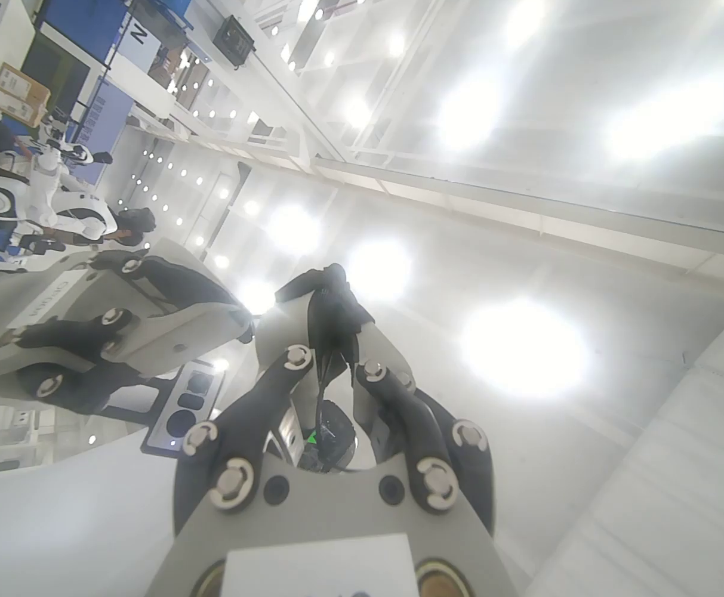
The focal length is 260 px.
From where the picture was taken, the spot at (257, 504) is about six centimetres away.
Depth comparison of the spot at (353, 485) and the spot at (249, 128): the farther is the spot at (249, 128).
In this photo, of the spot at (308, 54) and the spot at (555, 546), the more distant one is the spot at (308, 54).
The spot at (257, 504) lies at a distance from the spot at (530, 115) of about five hundred twenty-six centimetres.
